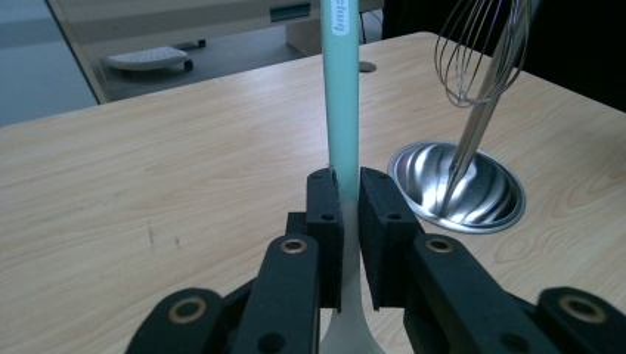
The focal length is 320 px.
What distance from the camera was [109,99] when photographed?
1548 millimetres

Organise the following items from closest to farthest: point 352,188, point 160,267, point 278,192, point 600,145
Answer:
1. point 352,188
2. point 160,267
3. point 278,192
4. point 600,145

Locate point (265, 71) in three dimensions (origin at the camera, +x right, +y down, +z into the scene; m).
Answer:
(-0.085, -0.185, 0.559)

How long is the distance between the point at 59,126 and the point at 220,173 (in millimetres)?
257

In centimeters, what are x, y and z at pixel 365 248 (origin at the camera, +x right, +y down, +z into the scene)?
(1.5, 2.1, 9.3)

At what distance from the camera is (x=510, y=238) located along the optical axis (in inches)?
12.08

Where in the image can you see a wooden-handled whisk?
(473,50)

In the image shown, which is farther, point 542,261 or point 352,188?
point 542,261

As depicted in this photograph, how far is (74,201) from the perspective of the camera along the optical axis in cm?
33.2

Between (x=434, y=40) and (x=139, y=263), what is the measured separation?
26.90 inches

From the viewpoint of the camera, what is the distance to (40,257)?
0.282 meters

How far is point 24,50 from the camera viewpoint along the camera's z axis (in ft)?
3.584

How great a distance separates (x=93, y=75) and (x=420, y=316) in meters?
1.538

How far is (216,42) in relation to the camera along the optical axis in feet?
7.101

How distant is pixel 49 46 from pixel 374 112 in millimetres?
1261

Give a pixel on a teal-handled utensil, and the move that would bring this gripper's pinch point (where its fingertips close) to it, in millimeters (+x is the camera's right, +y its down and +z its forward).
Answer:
(341, 89), offset (-2, -32, -24)

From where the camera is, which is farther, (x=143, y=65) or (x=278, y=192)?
(x=143, y=65)

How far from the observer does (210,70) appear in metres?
1.851

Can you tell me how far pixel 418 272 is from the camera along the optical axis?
0.226 feet
